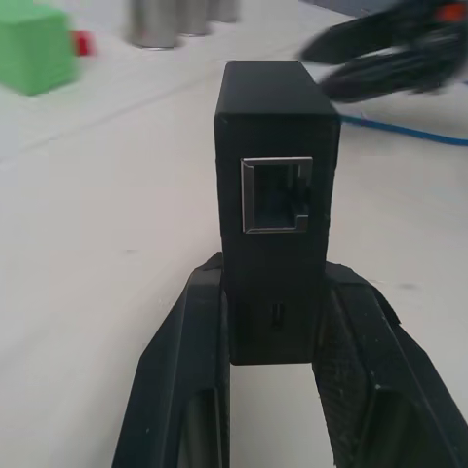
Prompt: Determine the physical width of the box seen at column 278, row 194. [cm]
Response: 2.1

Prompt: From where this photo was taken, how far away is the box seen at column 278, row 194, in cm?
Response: 7.1

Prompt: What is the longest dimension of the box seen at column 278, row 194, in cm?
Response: 7.4

